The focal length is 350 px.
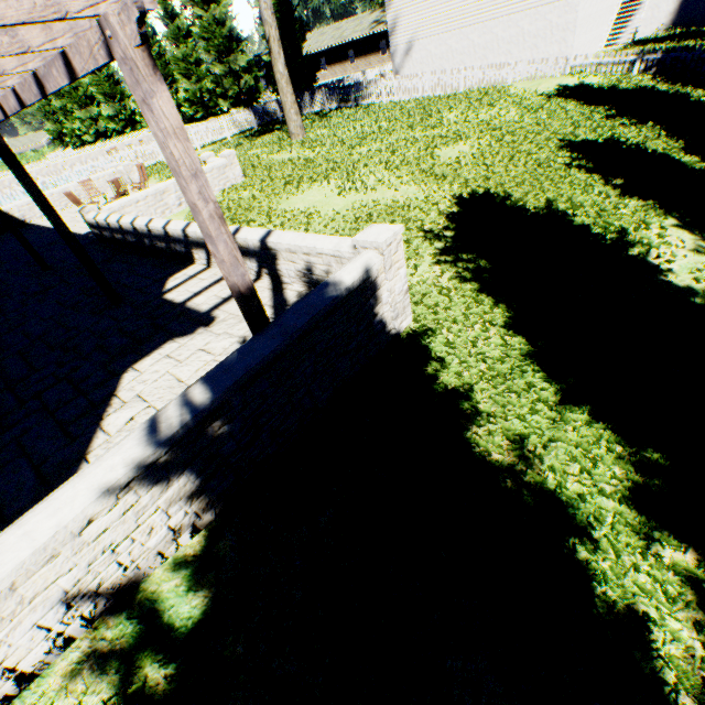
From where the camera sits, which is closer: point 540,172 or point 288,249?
point 288,249

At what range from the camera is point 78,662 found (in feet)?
7.82

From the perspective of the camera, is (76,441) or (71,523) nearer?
(71,523)

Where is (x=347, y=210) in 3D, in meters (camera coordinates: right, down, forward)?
(-0.13, -3.59, 8.94)

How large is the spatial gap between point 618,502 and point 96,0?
5.23 metres

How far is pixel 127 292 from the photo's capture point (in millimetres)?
7000

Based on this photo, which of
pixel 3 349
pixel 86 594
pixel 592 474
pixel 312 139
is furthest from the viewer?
pixel 312 139

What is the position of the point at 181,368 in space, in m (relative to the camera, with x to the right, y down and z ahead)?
(-2.22, 0.21, 4.58)

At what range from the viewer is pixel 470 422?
3.94 meters

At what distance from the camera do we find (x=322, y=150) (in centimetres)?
1448

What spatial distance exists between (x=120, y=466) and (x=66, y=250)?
11.5 meters

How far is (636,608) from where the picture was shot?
104 inches

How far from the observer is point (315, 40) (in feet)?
161

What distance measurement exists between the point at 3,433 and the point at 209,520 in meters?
3.28

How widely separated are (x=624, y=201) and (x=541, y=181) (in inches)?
74.0

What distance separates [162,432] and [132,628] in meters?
1.40

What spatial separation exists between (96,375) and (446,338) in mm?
4921

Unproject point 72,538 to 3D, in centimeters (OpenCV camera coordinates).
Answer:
(-180, 119, 226)

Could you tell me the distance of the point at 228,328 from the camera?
509 centimetres

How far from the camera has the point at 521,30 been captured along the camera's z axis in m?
17.7

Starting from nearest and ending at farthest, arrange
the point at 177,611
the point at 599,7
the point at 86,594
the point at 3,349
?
the point at 86,594 → the point at 177,611 → the point at 3,349 → the point at 599,7

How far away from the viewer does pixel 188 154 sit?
8.07ft
